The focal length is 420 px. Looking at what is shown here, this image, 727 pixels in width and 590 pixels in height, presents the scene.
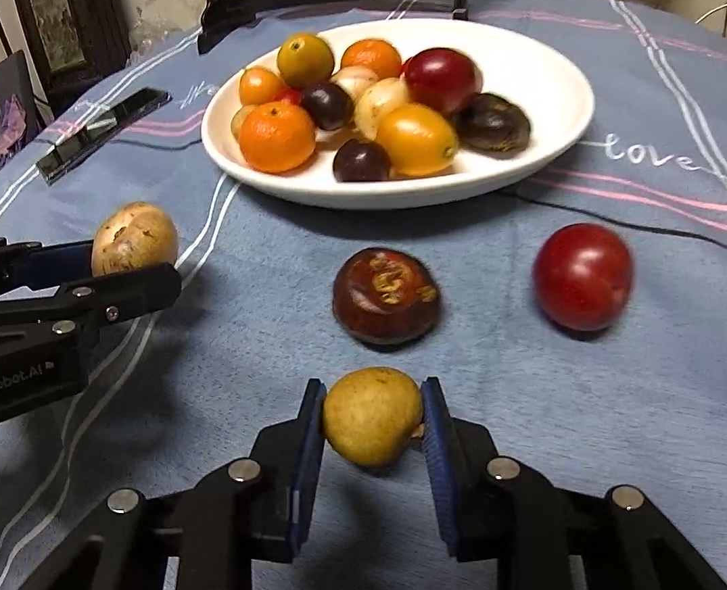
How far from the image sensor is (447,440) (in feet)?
0.29

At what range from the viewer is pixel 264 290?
18.7 centimetres

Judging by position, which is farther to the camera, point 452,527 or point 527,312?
point 527,312

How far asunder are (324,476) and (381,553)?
33 mm

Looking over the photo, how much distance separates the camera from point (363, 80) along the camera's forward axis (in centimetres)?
23.2

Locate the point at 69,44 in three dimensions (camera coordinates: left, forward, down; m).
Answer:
(1.175, 1.109, -0.975)

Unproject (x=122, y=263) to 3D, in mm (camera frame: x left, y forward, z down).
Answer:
(95, 144, -12)

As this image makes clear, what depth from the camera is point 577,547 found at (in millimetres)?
62

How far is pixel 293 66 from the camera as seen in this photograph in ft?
0.74

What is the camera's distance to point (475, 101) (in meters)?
0.21

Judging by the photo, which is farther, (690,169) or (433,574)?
(690,169)

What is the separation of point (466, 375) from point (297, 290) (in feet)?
0.27

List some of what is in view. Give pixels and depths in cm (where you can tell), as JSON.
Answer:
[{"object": "thin black cable", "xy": [719, 243]}, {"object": "white plate", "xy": [556, 115], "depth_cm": 21.7}, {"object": "dark brown fruit", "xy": [386, 296], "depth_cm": 15.3}, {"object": "red plum", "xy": [583, 276], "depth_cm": 13.1}, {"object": "small yellow fruit", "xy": [372, 416], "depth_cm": 10.2}]

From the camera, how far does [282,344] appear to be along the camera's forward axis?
0.17m

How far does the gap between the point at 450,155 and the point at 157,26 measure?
1.60 m

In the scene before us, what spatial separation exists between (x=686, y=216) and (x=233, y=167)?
239mm

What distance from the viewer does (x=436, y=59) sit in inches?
7.29

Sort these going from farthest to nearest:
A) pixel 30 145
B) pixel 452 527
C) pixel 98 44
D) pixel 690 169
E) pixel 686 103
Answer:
pixel 98 44 → pixel 30 145 → pixel 686 103 → pixel 690 169 → pixel 452 527
